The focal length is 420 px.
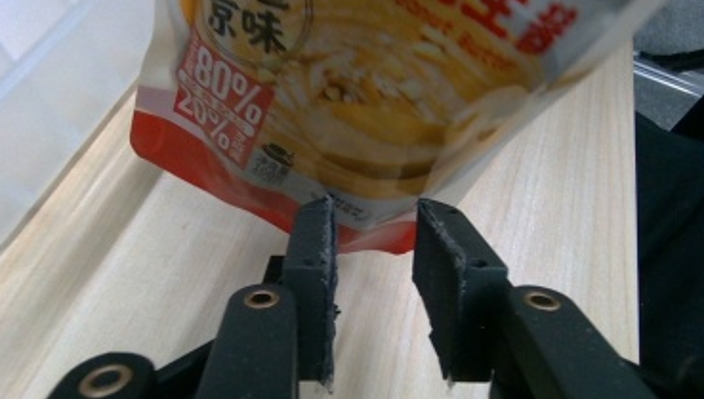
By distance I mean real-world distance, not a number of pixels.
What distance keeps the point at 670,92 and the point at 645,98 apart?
0.09m

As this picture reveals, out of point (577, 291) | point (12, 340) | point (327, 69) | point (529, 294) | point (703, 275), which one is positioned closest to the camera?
point (529, 294)

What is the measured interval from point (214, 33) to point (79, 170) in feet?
0.30

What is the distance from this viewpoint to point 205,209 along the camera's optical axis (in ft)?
0.50

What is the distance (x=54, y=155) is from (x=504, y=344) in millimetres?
146

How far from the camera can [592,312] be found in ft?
0.52

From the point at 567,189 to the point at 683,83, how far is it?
140.0 centimetres

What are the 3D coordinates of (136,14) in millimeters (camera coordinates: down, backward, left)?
(-67, -147, 78)

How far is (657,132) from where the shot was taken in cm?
31.3

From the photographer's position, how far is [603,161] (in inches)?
7.54

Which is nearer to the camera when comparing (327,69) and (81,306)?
(327,69)

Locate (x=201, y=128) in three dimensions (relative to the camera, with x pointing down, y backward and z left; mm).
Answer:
(-20, -118, 43)

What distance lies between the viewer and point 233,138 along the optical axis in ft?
0.38

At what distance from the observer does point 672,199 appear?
10.87 inches

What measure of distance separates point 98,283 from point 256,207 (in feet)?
0.20

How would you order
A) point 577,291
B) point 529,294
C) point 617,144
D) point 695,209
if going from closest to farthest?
point 529,294
point 577,291
point 617,144
point 695,209

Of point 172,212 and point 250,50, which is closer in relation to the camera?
point 250,50

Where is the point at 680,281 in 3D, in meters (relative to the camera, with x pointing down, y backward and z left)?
(0.047, -0.240, -0.187)

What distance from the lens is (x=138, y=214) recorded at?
0.15 m

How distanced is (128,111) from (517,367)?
165 millimetres

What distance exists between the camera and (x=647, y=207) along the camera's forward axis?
10.72 inches

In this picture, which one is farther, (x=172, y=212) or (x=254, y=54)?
(x=172, y=212)

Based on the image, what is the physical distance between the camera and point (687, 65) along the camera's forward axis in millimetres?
1198
